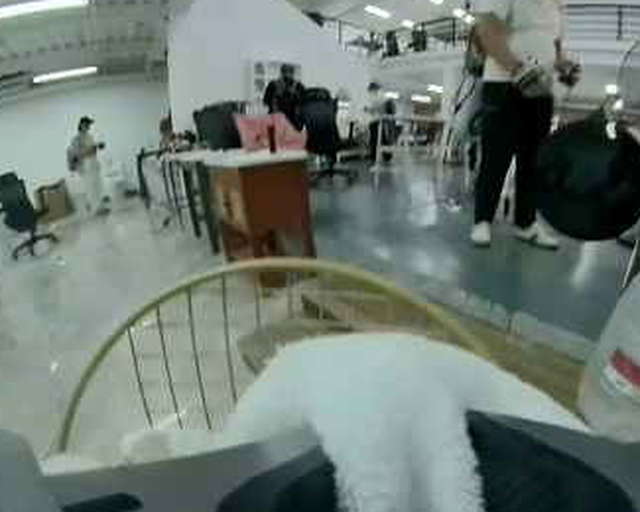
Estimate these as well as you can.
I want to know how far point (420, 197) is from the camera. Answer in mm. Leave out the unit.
2628
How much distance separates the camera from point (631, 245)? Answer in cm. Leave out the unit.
119.3
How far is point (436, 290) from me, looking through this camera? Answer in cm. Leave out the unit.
113.8
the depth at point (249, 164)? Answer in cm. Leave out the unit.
153.0
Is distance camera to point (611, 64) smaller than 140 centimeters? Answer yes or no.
No.
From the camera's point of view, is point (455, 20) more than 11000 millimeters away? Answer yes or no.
No.
